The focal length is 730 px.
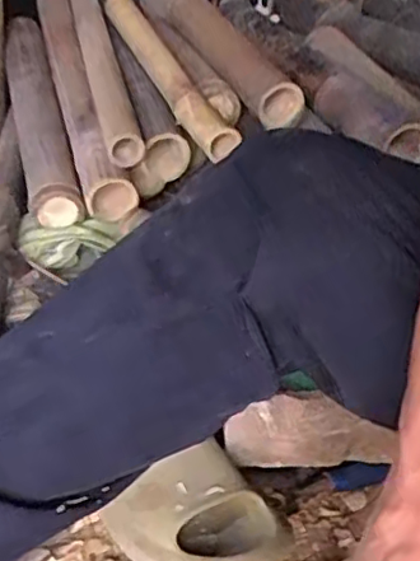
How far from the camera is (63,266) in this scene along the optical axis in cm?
79.3

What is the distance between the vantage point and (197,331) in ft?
1.571

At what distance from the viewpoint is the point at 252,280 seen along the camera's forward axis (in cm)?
47.9

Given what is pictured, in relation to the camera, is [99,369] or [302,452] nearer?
[99,369]

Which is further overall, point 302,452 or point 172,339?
point 302,452

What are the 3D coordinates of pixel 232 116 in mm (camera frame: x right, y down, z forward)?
(26, -200, 937)

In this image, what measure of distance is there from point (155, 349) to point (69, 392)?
0.210 ft

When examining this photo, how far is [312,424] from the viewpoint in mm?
597

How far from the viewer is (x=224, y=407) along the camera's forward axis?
0.484 m

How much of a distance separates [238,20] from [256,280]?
830 millimetres

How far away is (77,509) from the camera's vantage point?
0.475 meters

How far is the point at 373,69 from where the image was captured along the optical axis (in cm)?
106.5

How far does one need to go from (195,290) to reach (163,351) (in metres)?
0.045

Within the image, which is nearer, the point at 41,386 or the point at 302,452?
the point at 41,386

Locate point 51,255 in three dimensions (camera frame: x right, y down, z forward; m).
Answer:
(-0.175, -0.027, 0.802)

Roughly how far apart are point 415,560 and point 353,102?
0.707 meters

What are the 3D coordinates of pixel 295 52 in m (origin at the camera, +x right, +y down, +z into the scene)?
(0.117, -0.315, 1.079)

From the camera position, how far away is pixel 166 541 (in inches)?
19.43

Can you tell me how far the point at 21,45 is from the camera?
104.3 cm

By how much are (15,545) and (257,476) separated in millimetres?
212

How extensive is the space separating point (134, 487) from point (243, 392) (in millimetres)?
109
